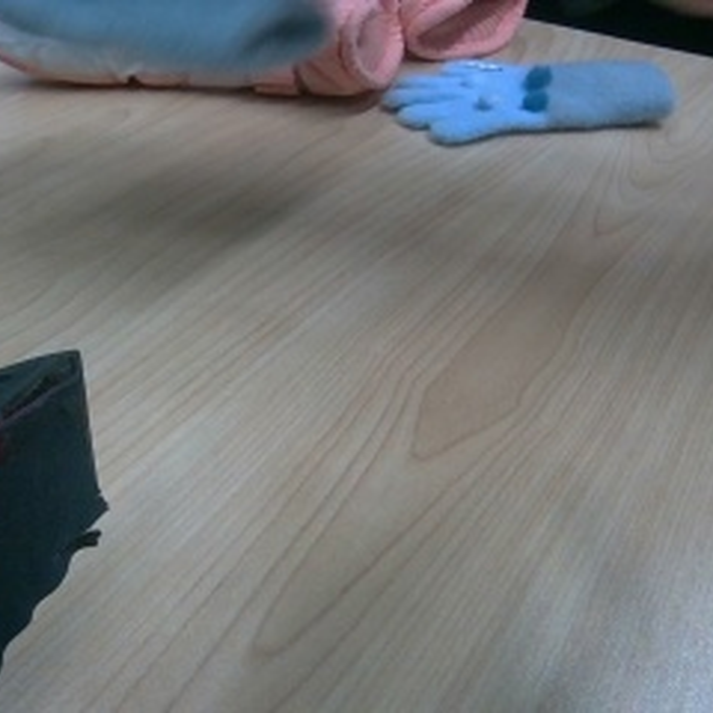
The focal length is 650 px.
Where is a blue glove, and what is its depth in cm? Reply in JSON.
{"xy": [470, 102], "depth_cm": 30.8}
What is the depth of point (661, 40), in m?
0.428
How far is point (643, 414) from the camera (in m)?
0.170
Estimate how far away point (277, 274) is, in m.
0.213
